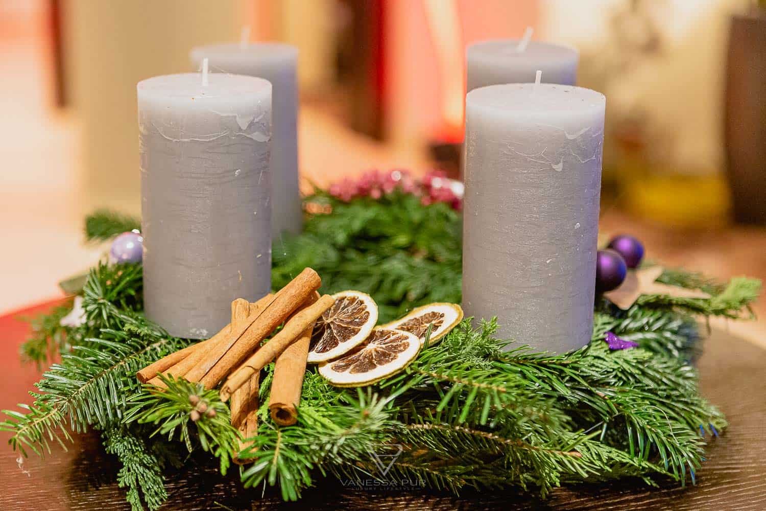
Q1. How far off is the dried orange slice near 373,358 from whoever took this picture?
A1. The camera is 0.662 metres from the dried orange slice near 373,358.

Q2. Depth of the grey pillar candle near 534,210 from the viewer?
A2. About 0.670 metres from the camera.

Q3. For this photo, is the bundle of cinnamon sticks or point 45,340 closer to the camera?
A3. The closer one is the bundle of cinnamon sticks.

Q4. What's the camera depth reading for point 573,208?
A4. Roughly 0.673 metres.

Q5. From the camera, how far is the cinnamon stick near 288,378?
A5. 0.645 metres from the camera.

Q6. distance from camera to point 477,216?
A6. 0.686 metres, roughly.

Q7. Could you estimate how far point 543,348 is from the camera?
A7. About 0.693 metres from the camera.

